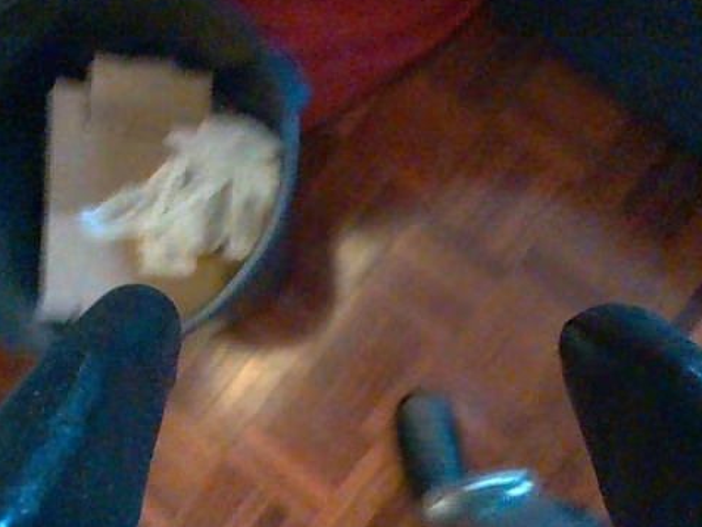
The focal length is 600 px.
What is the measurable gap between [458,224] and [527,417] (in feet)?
0.745

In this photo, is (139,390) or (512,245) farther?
(512,245)

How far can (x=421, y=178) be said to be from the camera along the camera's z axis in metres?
0.690

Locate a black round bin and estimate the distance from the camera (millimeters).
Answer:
[284, 90], 428 millimeters

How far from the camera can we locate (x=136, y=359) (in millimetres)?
75

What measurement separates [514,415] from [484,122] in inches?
13.17

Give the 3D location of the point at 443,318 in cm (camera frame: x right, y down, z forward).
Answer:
(10.2, 6.2, 66.5)

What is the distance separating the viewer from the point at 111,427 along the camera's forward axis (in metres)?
0.067

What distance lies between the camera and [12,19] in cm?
46.3

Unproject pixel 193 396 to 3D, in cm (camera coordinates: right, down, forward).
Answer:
(-17.7, 14.9, 64.7)

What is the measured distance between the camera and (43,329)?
44.7cm

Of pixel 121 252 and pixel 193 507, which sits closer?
pixel 121 252

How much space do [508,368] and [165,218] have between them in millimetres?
397

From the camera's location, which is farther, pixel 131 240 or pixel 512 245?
pixel 512 245

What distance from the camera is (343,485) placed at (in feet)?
2.071

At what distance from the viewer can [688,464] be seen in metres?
0.069

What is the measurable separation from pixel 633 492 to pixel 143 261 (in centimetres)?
47.7

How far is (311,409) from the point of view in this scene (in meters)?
0.645
